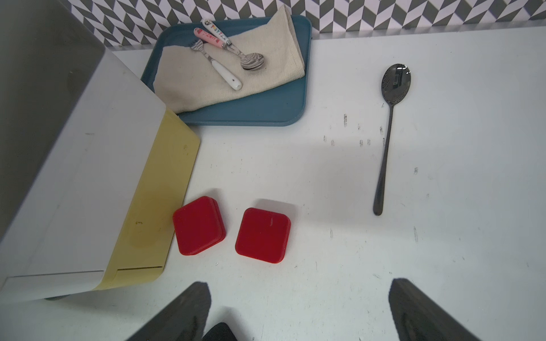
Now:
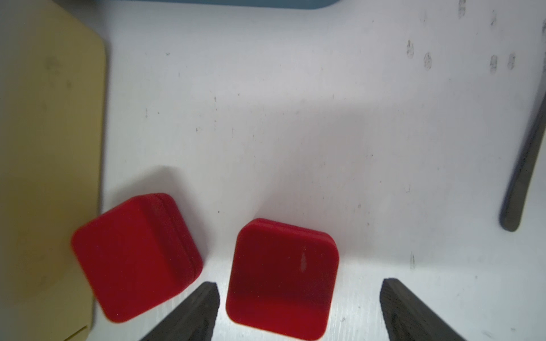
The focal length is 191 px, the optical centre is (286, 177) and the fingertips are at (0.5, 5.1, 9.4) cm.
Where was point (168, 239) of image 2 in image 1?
[213, 215]
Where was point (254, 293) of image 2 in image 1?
[248, 237]
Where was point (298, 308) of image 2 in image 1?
[268, 245]
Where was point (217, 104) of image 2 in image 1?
[242, 162]
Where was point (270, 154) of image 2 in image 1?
[262, 181]
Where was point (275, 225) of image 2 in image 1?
[261, 209]
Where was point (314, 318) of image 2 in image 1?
[276, 249]
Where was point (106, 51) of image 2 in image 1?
[200, 142]
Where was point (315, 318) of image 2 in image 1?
[277, 249]
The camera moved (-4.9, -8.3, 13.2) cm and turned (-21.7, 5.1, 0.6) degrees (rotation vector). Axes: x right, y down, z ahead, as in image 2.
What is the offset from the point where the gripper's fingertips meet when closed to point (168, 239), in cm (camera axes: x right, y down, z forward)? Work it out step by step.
Same point in image 1: (213, 215)
Lens distortion: small
With the camera's turn undone = (213, 215) rotated by (21.7, -5.1, -0.6) degrees = (193, 143)
Parallax in y = 143 - 239 = -96 px
Pixels from centre = 143 - 177 = -34 px
Depth = (focal length * move down - pixels from centre * move ahead) / parallax = (191 * (-8.3) - (-34) * 13.2) / (-96) = (-1585.3 - (-448.8)) / (-96) = -1136.5 / (-96) = 11.8 cm
Right of the camera: about -7.3 cm
Down from the camera: about 3.6 cm
From the fingertips = (right, down, depth) - fingertips = (-7.3, 3.6, 11.8) - (0.5, 5.1, 9.4) = (-7.8, -1.5, 2.4) cm
If I closed now, would that point be between the fingertips? no
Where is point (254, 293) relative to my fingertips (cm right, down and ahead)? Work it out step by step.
Same point in image 1: (248, 237)
Lens distortion: small
With the camera's turn undone = (248, 237) rotated by (21.7, -5.1, -0.6) degrees = (232, 164)
Parallax in y = 164 - 293 = -129 px
Pixels from centre = 164 - 177 = -13 px
Depth = (focal length * move down - pixels from centre * move ahead) / parallax = (191 * (-8.3) - (-13) * 13.2) / (-129) = (-1585.3 - (-171.6)) / (-129) = -1413.7 / (-129) = 11.0 cm
Right of the camera: about -1.8 cm
Down from the camera: about 6.2 cm
From the fingertips = (right, down, depth) - fingertips = (-1.8, 6.2, 11.0) - (0.5, 5.1, 9.4) = (-2.3, 1.1, 1.6) cm
If I closed now, would that point be between the fingertips? maybe
